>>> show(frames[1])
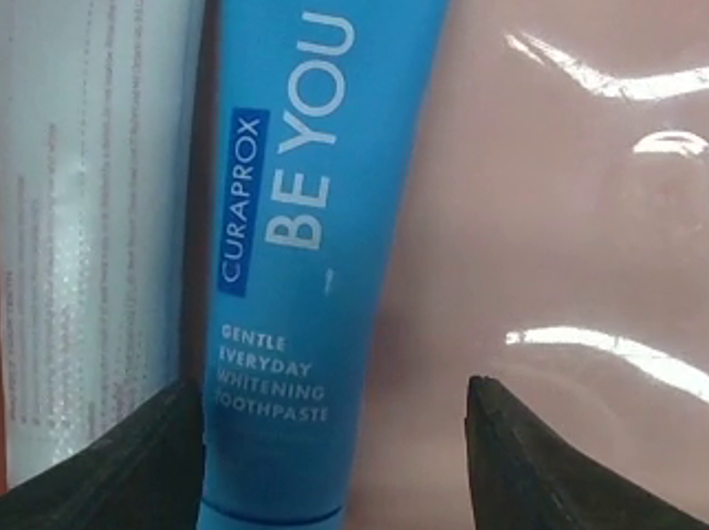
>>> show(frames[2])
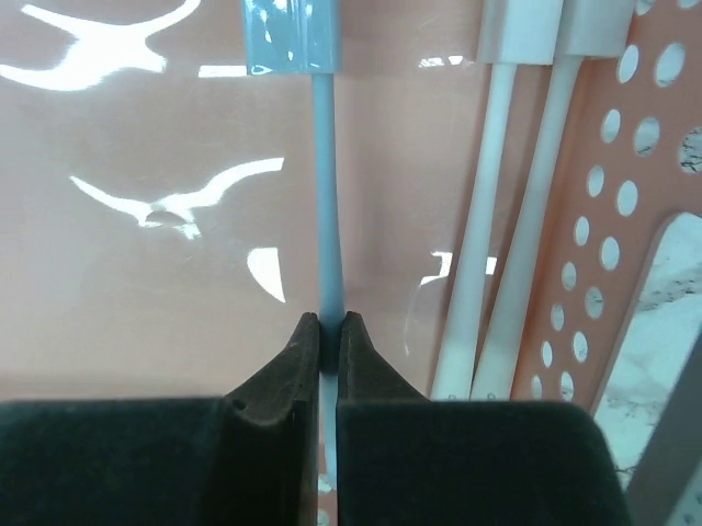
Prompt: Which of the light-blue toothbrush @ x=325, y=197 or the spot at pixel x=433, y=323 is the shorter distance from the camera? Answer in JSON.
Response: {"answer": "light-blue toothbrush @ x=325, y=197"}

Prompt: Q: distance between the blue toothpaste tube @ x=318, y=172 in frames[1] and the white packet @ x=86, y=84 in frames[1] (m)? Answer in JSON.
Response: {"answer_m": 0.043}

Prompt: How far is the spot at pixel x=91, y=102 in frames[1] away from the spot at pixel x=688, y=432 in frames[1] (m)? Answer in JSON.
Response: {"answer_m": 0.133}

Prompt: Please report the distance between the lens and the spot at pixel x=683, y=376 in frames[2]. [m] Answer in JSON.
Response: {"answer_m": 0.085}

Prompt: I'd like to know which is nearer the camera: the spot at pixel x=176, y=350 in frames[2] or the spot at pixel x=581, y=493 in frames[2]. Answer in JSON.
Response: {"answer": "spot at pixel x=581, y=493 in frames[2]"}

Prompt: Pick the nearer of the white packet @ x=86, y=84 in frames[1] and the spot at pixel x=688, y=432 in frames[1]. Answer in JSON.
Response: {"answer": "white packet @ x=86, y=84 in frames[1]"}

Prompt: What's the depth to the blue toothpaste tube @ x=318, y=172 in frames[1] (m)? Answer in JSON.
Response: {"answer_m": 0.147}

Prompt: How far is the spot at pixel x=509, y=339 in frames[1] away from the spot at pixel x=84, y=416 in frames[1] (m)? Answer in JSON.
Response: {"answer_m": 0.083}

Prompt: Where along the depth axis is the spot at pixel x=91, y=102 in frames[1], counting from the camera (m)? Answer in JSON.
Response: {"answer_m": 0.149}

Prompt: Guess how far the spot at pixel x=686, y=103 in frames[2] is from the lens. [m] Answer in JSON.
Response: {"answer_m": 0.085}

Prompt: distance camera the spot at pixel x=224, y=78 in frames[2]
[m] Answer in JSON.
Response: {"answer_m": 0.130}

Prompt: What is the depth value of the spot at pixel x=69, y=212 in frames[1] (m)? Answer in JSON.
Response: {"answer_m": 0.151}

